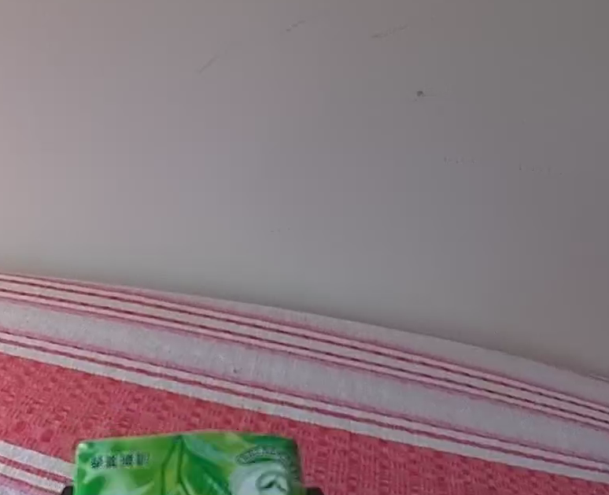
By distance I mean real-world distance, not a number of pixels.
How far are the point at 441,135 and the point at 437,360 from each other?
0.457 ft

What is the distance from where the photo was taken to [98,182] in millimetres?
250

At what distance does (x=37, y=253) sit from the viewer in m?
0.264

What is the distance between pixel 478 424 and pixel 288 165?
0.177 meters

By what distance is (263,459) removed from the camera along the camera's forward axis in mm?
96

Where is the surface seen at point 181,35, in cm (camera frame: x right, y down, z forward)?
(-5.4, -11.0, 22.2)

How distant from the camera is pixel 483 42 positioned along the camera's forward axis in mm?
224

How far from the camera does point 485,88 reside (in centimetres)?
23.3

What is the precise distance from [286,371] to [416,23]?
7.90 inches

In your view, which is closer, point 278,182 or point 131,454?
point 131,454

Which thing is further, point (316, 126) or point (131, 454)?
point (316, 126)

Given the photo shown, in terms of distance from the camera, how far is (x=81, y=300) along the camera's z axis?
279 millimetres

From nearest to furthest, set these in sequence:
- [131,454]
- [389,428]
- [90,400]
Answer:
[131,454]
[90,400]
[389,428]

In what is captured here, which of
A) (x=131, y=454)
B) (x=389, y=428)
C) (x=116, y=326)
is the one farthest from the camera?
(x=116, y=326)

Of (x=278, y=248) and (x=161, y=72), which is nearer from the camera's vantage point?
(x=161, y=72)

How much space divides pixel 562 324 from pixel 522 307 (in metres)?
0.036

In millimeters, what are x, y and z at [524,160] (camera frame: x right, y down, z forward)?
(123, -54, 248)

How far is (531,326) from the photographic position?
28.8cm

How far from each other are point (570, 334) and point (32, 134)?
13.86 inches

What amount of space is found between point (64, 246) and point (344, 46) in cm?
19.4

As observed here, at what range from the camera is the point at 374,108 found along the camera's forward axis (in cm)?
23.9

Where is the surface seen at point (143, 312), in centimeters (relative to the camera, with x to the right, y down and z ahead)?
(-9.9, 3.9, 28.3)

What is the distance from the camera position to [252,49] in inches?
8.92
